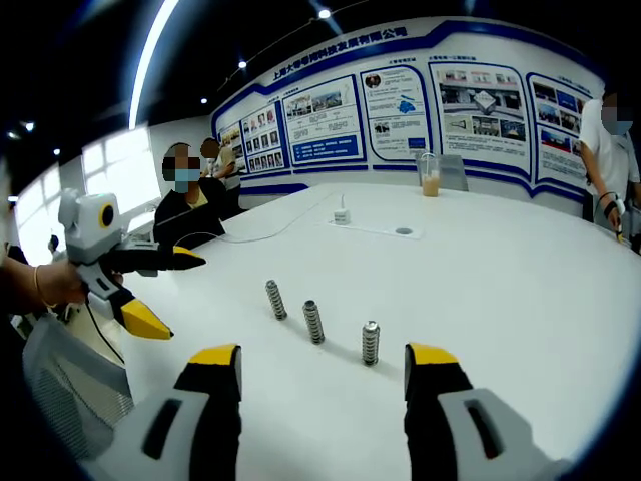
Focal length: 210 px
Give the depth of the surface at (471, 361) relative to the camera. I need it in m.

From where the picture was taken, the surface at (471, 361) is about 0.16 m away.

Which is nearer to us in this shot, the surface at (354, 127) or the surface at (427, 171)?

Comparing the surface at (354, 127) and the surface at (427, 171), the smaller distance from the camera belongs to the surface at (427, 171).

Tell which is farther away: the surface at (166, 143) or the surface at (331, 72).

Of the surface at (166, 143) and the surface at (331, 72), the one with the larger depth is the surface at (166, 143).

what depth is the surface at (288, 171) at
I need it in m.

Measured from the camera, the surface at (288, 171) is 3.00 m away.

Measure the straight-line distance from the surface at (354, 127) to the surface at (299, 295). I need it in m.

The surface at (299, 295) lies at a distance from the surface at (354, 127) of about 2.31 m.

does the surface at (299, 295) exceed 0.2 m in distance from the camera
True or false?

true

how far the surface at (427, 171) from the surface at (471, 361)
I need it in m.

A straight line from the surface at (427, 171) to the surface at (471, 361) would be 0.73 m long.

